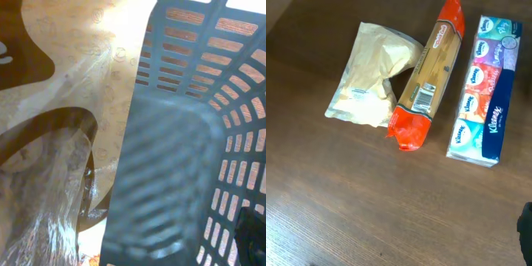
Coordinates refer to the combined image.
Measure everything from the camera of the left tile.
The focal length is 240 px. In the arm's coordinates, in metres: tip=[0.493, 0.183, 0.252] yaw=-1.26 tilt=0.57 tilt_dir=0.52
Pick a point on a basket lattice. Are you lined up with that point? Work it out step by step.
Basket lattice: pixel (263, 112)
Spot straight below the gripper: (136, 180)
Error right in the image ≈ 0.118 m
Error up in the image ≈ 0.068 m
Image right, in the arm's axes = (cos(yaw), sin(yaw)) = (cos(-1.26), sin(-1.26)) = (0.306, -0.952)
Image up, in the arm's axes = (-sin(yaw), cos(yaw)) = (0.952, 0.306)
Move = error right * image right + error up * image up = 0.118 * (0.306, -0.952) + 0.068 * (0.952, 0.306) = (0.101, -0.092) m
Target = tip + move = (0.493, 0.183) + (0.101, -0.092) = (0.594, 0.091) m
Distance to move = sqrt(0.101^2 + (-0.092)^2) = 0.137 m
Lined up (within 0.02 m)? 0.137 >= 0.02, so no
